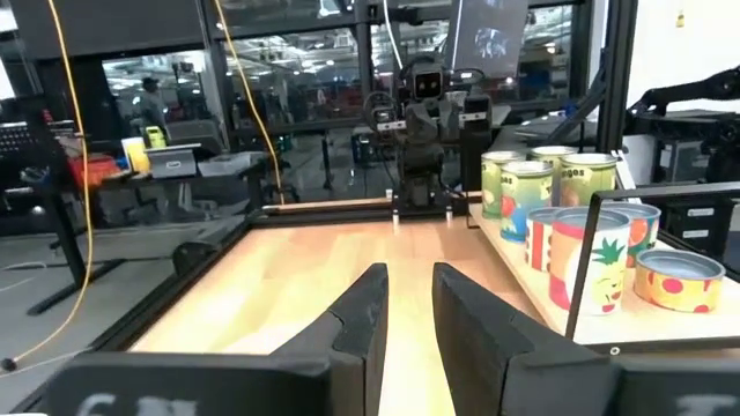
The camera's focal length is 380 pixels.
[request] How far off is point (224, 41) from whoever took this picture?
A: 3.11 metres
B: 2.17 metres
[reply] A
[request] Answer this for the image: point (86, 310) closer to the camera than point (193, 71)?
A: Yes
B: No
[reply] A
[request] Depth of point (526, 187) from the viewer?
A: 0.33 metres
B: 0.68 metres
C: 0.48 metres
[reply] C
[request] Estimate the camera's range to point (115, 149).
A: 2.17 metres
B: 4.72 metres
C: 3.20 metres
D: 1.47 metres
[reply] A
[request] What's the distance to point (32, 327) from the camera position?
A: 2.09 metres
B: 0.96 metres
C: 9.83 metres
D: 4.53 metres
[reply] A
